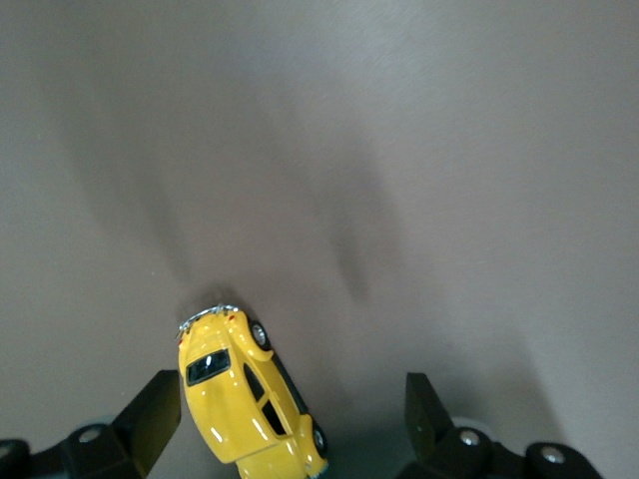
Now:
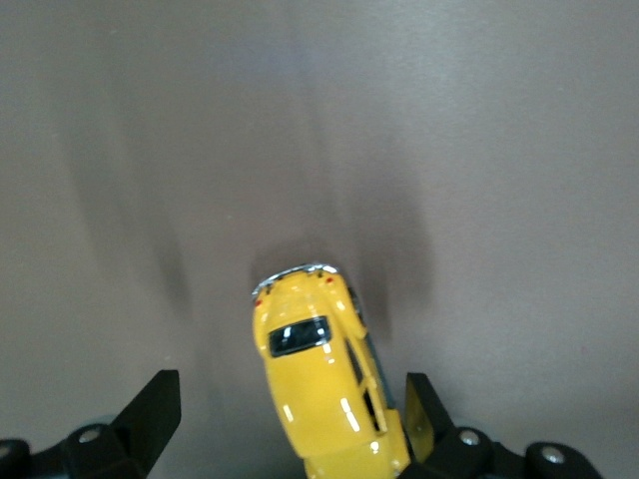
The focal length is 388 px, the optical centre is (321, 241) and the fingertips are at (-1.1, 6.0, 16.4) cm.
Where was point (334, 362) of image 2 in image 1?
[237, 384]
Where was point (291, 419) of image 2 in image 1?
[207, 432]
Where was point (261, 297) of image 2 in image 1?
[183, 337]
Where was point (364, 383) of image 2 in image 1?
[265, 398]
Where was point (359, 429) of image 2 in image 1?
[265, 435]
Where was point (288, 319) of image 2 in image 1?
[199, 354]
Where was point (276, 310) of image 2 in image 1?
[192, 347]
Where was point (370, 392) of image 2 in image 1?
[273, 404]
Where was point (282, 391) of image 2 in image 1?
[197, 412]
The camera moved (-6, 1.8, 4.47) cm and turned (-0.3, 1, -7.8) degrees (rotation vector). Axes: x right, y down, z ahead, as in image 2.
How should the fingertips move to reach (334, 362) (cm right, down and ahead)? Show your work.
Same point in image 1: (237, 384)
Lens distortion: small
Without the rotation = (237, 384) rotated by (0.3, -1, 7.8) degrees = (211, 369)
Disparity in x = 211 - 334 = -123 px
Pixels from centre = 211 - 321 = -110 px
Depth = (focal length * move right - pixels from centre * move ahead) / disparity = (388 * (-6) - (-110) * 4.47) / (-123) = (-2328 - (-491.7)) / (-123) = -1836.3 / (-123) = 14.9 cm
Right of the camera = (x - centre x) * depth / focal length = (334 - 321) * 14.9 / 388 = 0.5 cm
Down from the camera = (y - centre y) * depth / focal length = (362 - 241) * 14.9 / 388 = 4.6 cm
Offset = (right, down, depth) - fingertips = (0.5, 4.6, 14.9) - (-1.1, 6.0, 16.4) = (1.6, -1.4, -1.5) cm
Would closing now pinch that exact spot? maybe
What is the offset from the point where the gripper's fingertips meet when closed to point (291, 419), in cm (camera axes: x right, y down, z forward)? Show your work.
Same point in image 1: (207, 432)
Lens distortion: small
Without the rotation = (207, 432) rotated by (0.3, -1, 7.8) degrees = (175, 413)
Disparity in x = 175 - 291 = -116 px
Pixels from centre = 175 - 321 = -146 px
Depth = (focal length * move right - pixels from centre * move ahead) / disparity = (388 * (-6) - (-146) * 4.47) / (-116) = (-2328 - (-652.62)) / (-116) = -1675.38 / (-116) = 14.4 cm
Right of the camera = (x - centre x) * depth / focal length = (291 - 321) * 14.4 / 388 = -1.1 cm
Down from the camera = (y - centre y) * depth / focal length = (419 - 241) * 14.4 / 388 = 6.6 cm
Offset = (right, down, depth) - fingertips = (-1.1, 6.6, 14.4) - (-1.1, 6.0, 16.4) = (0.0, 0.6, -2.0) cm
Would closing now pinch that exact spot? yes
